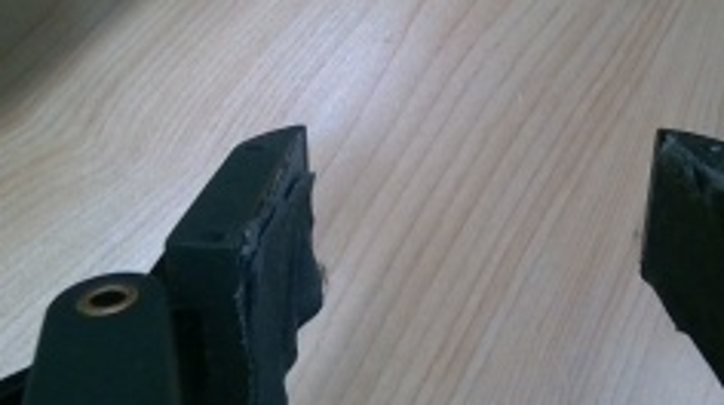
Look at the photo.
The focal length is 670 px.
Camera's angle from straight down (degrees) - 26 deg
